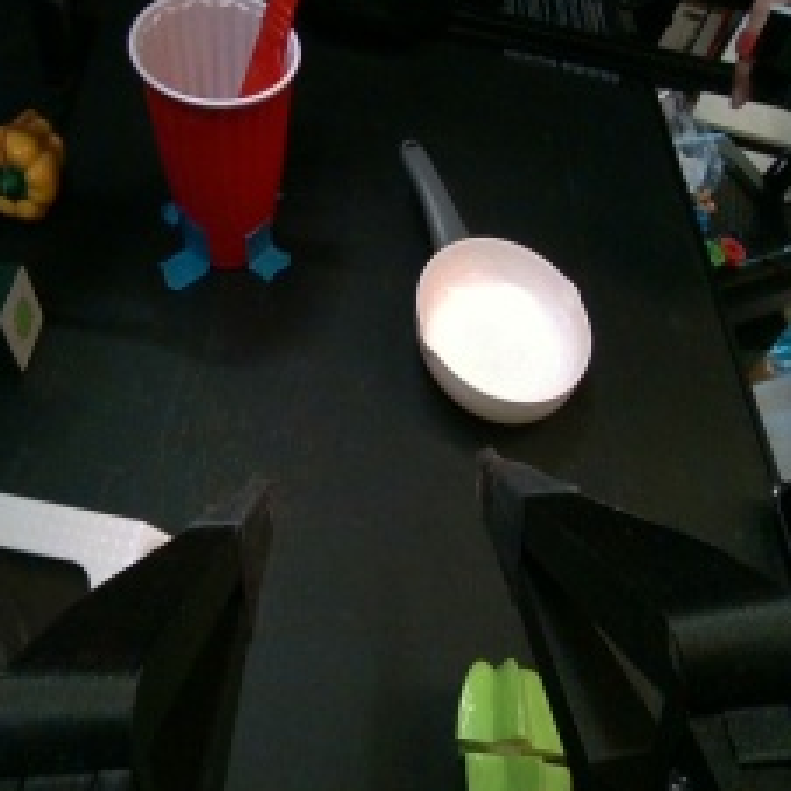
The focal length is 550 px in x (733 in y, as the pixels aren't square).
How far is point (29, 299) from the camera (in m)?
0.341
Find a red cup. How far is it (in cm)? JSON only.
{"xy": [222, 152], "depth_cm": 32.9}
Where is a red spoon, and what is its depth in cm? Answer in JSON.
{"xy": [267, 64], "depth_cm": 35.4}
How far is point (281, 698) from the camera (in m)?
0.278
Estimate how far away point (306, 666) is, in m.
0.286
